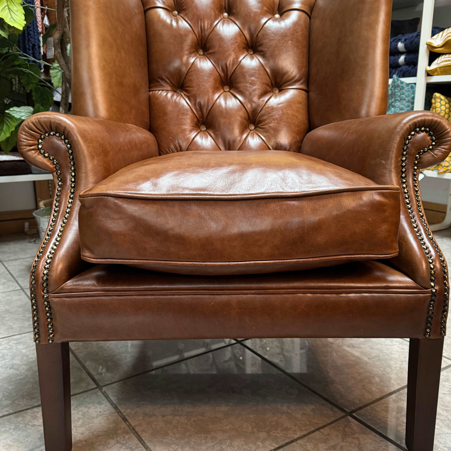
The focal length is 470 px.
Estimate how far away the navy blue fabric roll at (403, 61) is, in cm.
232.4
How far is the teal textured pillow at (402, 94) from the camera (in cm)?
230.9
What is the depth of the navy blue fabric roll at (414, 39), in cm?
229.9
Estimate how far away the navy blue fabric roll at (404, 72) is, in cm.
231.6
